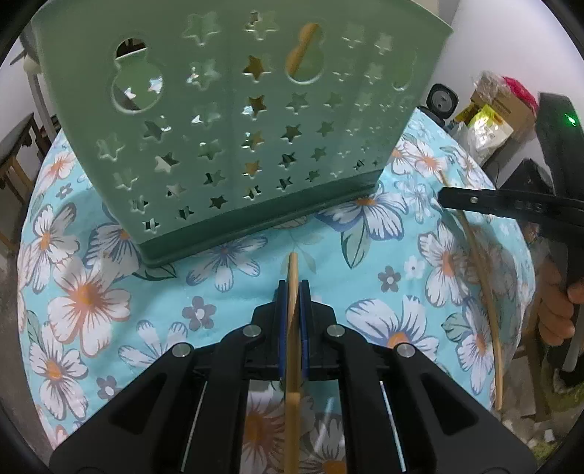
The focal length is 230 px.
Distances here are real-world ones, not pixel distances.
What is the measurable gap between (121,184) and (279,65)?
7.4 centimetres

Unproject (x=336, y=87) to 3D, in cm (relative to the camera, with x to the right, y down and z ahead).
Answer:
(1.9, -6.3, 7.9)

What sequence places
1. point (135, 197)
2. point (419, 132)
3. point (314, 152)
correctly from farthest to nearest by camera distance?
point (419, 132), point (314, 152), point (135, 197)

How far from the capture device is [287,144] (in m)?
0.097

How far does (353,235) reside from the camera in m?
0.144

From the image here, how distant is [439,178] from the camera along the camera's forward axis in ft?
0.655

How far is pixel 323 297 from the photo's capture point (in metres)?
0.120

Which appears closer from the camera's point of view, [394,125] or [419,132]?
[394,125]

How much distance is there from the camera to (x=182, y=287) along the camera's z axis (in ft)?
0.360

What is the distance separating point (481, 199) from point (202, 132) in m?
0.195

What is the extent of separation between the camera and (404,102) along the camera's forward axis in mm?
104

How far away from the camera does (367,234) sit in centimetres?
14.6

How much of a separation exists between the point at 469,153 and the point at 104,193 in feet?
4.573

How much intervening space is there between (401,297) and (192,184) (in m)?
0.132

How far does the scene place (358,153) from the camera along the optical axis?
12.8cm

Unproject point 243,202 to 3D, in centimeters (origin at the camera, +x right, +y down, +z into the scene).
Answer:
(-2.5, -1.8, 11.7)

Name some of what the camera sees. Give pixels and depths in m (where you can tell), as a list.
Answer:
- green star-punched holder [218, 127]: 0.073 m
- floral cloth [89, 292]
